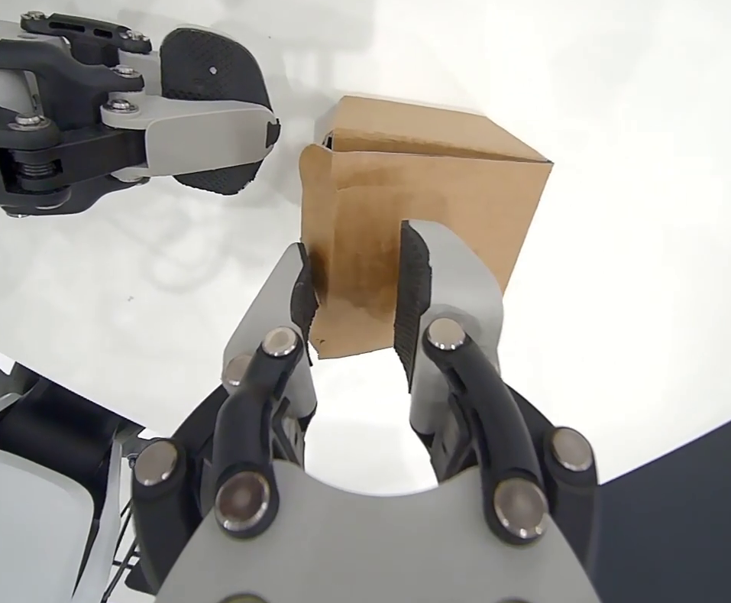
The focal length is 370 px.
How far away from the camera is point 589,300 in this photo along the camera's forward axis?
26.5 cm

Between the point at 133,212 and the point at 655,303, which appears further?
the point at 655,303

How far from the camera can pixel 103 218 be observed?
0.228 metres

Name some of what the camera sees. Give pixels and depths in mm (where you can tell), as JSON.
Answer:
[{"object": "table", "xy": [603, 16], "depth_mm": 154}, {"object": "box", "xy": [435, 199]}]

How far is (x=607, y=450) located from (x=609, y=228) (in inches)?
11.08

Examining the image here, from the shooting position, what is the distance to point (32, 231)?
0.765 feet

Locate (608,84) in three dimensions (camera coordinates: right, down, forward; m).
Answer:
(0.131, -0.116, 0.174)

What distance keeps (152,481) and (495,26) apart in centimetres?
21.5

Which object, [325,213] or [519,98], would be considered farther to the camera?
[519,98]

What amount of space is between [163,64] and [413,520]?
149 mm

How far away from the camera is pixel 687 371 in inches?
12.36

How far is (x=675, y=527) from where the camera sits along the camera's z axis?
42.4cm

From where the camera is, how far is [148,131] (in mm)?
105

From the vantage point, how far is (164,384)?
321 mm

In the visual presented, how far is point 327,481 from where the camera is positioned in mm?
419

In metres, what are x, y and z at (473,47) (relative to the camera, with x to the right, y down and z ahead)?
(0.053, -0.127, 0.166)

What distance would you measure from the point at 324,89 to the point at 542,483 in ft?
0.623

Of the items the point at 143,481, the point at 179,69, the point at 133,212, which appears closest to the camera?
the point at 143,481
